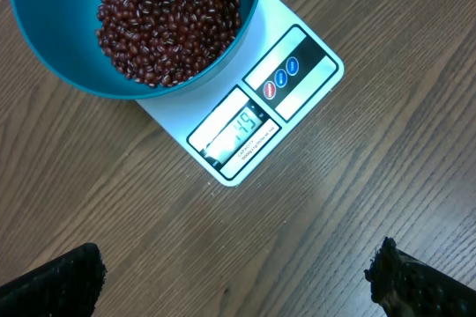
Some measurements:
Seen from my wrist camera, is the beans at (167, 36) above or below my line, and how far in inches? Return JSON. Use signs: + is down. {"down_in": -2.4}
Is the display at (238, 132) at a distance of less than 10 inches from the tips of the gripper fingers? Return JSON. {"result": true}
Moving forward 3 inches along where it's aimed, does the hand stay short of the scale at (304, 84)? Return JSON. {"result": true}
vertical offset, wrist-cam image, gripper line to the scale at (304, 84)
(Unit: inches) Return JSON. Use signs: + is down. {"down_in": -0.8}
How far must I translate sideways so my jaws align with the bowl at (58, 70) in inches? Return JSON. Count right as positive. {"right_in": -4.7}
